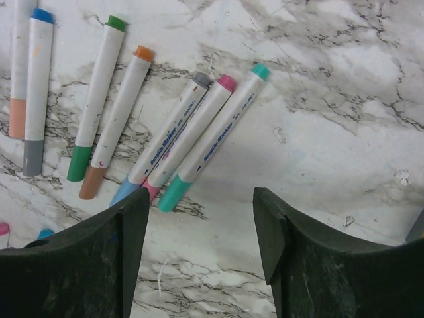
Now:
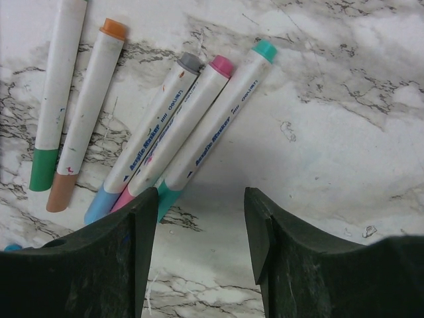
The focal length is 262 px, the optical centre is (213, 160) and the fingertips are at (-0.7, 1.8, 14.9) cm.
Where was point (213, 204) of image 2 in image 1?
[218, 195]
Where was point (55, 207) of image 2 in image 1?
[87, 195]
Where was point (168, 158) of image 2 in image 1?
[182, 155]
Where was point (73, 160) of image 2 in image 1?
[104, 156]
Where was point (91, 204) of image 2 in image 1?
[116, 194]
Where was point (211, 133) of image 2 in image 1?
[216, 135]
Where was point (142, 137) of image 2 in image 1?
[161, 137]
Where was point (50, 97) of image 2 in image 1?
[91, 105]
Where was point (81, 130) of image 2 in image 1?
[113, 131]
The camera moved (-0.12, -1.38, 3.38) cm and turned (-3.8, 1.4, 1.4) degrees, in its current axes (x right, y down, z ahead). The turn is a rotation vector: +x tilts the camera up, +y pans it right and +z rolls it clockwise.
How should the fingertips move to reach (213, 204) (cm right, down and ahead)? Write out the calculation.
Match in image 1: (218, 195)
Lens distortion: small
With the camera's turn undone = (218, 195) rotated by (3.8, -1.4, -1.4) degrees = (212, 177)
Disparity in y = 177 − 204 = -27 px
Pixels from centre = 177 − 160 = 17 px
Depth = (focal length × move down − pixels from centre × move ahead) ÷ disparity = (262 × (-1.38) − 17 × 3.38) ÷ (-27) = (-361.56 − 57.46) ÷ (-27) = -419.02 ÷ (-27) = 15.5 cm
Right of the camera = (x − centre x) × depth ÷ focal length = (213 − 213) × 15.5 ÷ 262 = 0.0 cm
Down from the camera = (y − centre y) × depth ÷ focal length = (204 − 160) × 15.5 ÷ 262 = 2.6 cm
Offset = (right, down, depth) − fingertips = (0.0, 2.6, 15.5) − (-0.7, 1.8, 14.9) = (0.7, 0.8, 0.6) cm
Is that point where the fingertips would close? maybe
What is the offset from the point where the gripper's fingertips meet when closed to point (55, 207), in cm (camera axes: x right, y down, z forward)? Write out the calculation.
Match in image 1: (87, 195)
Lens distortion: small
With the camera's turn undone = (87, 195) rotated by (3.8, -1.4, -1.4) degrees = (81, 181)
Disparity in x = 81 − 55 = 26 px
Pixels from centre = 81 − 213 = -132 px
Depth = (focal length × move right − pixels from centre × move ahead) ÷ disparity = (262 × (-0.12) − (-132) × 3.38) ÷ 26 = (-31.44 − (-446.16)) ÷ 26 = 414.72 ÷ 26 = 16.0 cm
Right of the camera = (x − centre x) × depth ÷ focal length = (55 − 213) × 16.0 ÷ 262 = -9.6 cm
Down from the camera = (y − centre y) × depth ÷ focal length = (207 − 160) × 16.0 ÷ 262 = 2.9 cm
Offset = (right, down, depth) − fingertips = (-9.6, 2.9, 16.0) − (-0.7, 1.8, 14.9) = (-8.9, 1.1, 1.1) cm
Is that point where the fingertips would close? no
